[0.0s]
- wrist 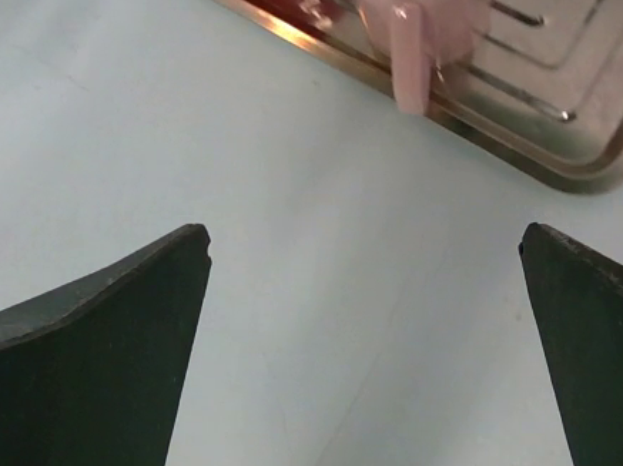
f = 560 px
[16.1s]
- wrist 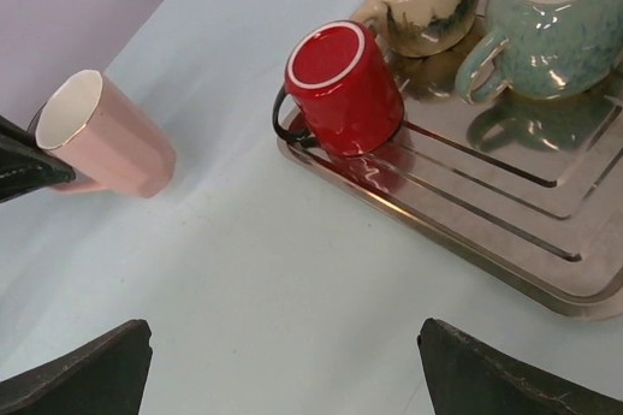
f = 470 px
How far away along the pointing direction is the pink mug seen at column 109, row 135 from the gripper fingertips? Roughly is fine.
Close to 27 cm.

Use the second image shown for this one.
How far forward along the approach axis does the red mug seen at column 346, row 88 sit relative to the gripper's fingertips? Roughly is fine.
Around 28 cm forward.

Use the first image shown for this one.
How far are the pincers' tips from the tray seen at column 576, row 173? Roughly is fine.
21 cm from the fingertips.

